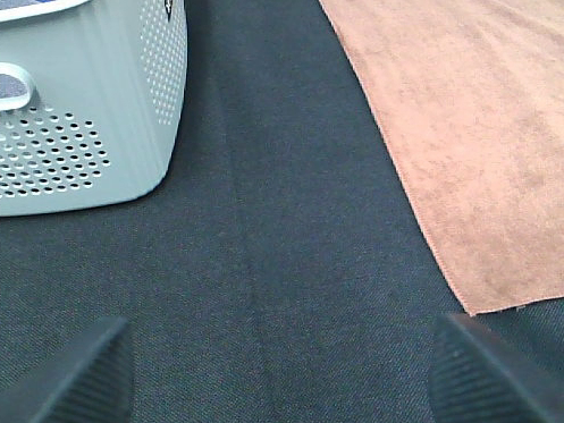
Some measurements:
Query: From where this photo was taken, how far away is pixel (156, 142) (cm)? Just the number.
Result: 44.5
Query: What's the distance from my viewpoint to pixel (207, 150) (cm)? Just the number.
Result: 50.7
Query: How far does the camera sit from pixel (13, 2) (cm)? Just the number.
Result: 58.3
Query: Now find how far pixel (377, 18) is from pixel (13, 2). (Unit: cm) Just the number.
Result: 38.7
Query: Depth of pixel (98, 145) from the viewer (cm)? Just the number.
Result: 41.2
Query: In the actual world, pixel (207, 150) is how far from pixel (156, 142) (cm)? Just the number.
Result: 7.0
Query: How far does the camera sit from pixel (377, 18) (cm)? Just the number.
Result: 62.7
